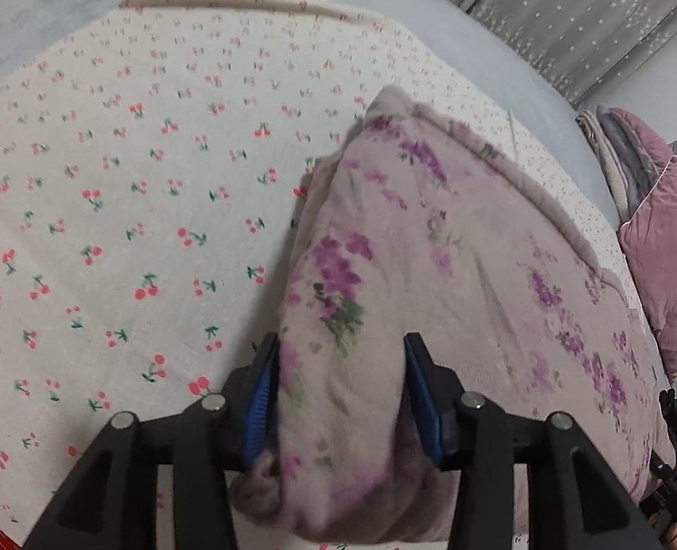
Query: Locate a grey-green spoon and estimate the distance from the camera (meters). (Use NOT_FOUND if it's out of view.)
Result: NOT_FOUND
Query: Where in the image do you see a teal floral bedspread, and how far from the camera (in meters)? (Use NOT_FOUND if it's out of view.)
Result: NOT_FOUND
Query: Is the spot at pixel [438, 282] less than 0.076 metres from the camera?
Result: no
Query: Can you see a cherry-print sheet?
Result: yes
